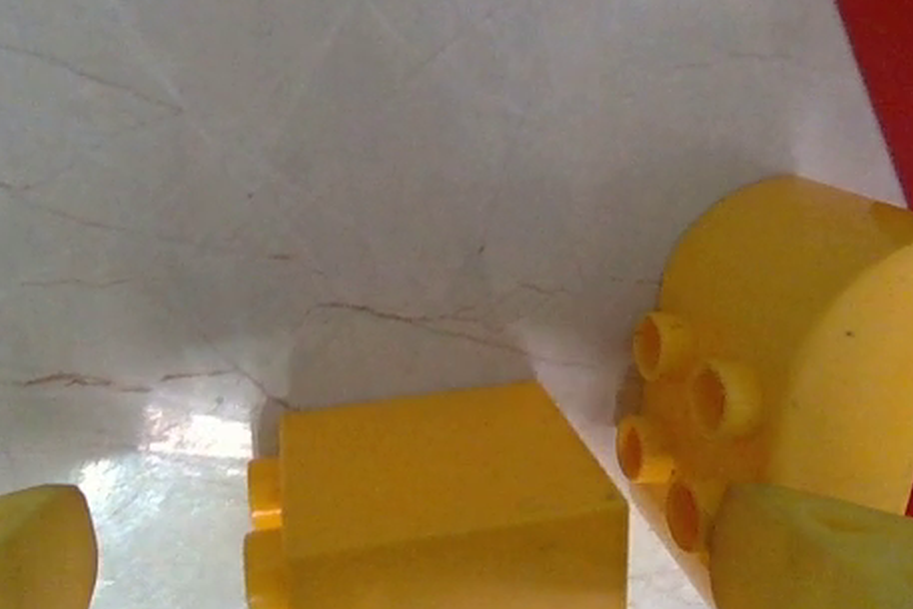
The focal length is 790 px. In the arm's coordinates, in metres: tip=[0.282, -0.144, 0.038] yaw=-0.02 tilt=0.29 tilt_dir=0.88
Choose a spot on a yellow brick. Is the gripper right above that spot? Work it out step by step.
Yellow brick: at (438, 548)
Spot straight below the gripper: (402, 526)
Gap right in the picture ≈ 0.002 m
Gap up in the picture ≈ 0.003 m
Picture right, in the arm's axes = (cos(yaw), sin(yaw)) = (cos(-0.02), sin(-0.02)) = (1.000, -0.020)
Picture up, in the arm's axes = (-sin(yaw), cos(yaw)) = (0.020, 1.000)
Move = gap right * picture right + gap up * picture up = 0.002 * (1.000, -0.020) + 0.003 * (0.020, 1.000) = (0.002, 0.003) m
Goal = tip + move = (0.282, -0.144) + (0.002, 0.003) = (0.284, -0.141) m
Length of the move = sqrt(0.002^2 + 0.003^2) = 0.004 m
Lined up (within 0.02 m)? 0.004 < 0.02, so yes
